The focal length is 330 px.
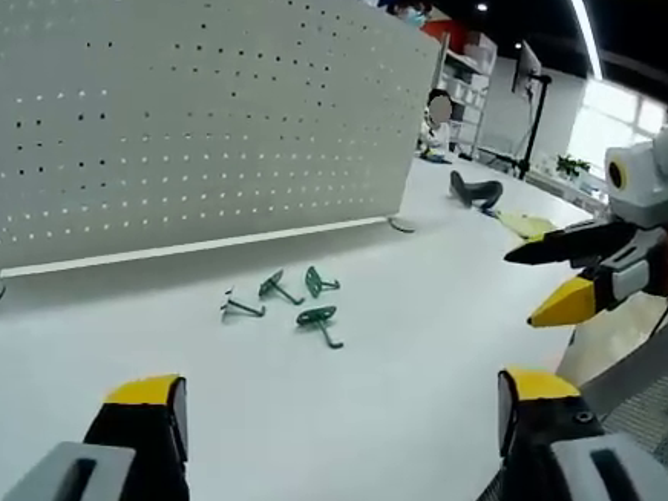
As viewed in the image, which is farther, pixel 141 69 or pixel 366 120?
pixel 366 120

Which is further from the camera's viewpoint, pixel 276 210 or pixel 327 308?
pixel 276 210

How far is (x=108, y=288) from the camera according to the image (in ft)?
0.969

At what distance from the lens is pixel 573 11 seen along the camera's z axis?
2.283 metres

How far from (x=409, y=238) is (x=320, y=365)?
0.358 m

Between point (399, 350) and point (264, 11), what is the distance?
1.349 feet

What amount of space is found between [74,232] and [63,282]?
2.39 inches

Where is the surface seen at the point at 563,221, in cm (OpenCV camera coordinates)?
(86.4, -9.3, 99.7)

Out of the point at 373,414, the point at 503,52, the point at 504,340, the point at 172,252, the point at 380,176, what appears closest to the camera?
the point at 373,414

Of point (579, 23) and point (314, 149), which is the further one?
point (579, 23)

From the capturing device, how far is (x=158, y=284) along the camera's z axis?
329mm

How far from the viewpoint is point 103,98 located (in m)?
0.245

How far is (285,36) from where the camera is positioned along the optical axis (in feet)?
1.091

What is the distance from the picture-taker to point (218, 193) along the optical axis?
39.3 cm

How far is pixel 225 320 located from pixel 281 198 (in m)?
0.212

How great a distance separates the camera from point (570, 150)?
13.696 ft

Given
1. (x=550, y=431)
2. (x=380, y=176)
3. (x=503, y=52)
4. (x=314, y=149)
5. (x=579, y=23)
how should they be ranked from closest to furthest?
(x=550, y=431) → (x=314, y=149) → (x=380, y=176) → (x=579, y=23) → (x=503, y=52)

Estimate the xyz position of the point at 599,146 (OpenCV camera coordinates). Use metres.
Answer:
(4.391, -1.613, 3.783)

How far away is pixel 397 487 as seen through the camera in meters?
0.184

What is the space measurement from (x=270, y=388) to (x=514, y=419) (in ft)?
0.705

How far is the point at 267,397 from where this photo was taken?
0.241 m

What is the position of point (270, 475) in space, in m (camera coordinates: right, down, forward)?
(-0.043, 0.156, 0.180)

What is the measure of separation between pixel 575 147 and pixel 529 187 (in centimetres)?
417.0
